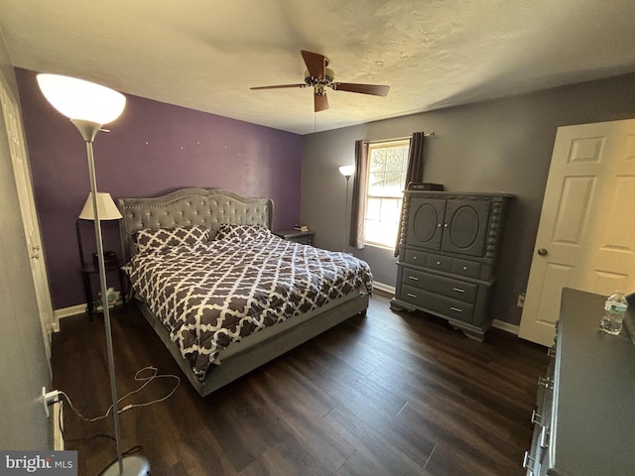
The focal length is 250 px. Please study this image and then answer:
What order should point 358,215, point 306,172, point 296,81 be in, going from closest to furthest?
point 296,81 < point 358,215 < point 306,172

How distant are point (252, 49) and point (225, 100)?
1.31m

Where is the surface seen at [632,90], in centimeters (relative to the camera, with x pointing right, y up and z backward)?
(254, 119, -206)

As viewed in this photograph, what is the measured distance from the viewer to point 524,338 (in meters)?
2.64

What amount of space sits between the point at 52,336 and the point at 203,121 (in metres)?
2.94

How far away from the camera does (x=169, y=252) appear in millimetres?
2932

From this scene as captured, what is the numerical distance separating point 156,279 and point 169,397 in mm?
981

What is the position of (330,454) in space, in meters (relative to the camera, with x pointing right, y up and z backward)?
(0.08, -1.23, -1.45)

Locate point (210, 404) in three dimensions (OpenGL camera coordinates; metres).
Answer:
(-0.74, -1.15, -1.76)

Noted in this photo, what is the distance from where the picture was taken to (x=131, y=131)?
3.00 m

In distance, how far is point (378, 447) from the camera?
1499 mm

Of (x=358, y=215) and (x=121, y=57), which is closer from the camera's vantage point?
(x=121, y=57)

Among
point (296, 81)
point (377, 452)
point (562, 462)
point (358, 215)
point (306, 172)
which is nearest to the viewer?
point (562, 462)

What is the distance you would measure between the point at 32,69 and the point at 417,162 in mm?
4086

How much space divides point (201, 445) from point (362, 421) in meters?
0.98

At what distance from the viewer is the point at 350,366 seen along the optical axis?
2182 millimetres

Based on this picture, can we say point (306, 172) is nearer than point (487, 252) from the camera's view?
No

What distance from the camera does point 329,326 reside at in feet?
8.50

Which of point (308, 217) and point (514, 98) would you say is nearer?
point (514, 98)

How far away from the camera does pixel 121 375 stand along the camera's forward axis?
6.51ft

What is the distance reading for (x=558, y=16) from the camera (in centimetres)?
143

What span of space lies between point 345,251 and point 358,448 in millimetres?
3038

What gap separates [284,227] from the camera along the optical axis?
487 centimetres
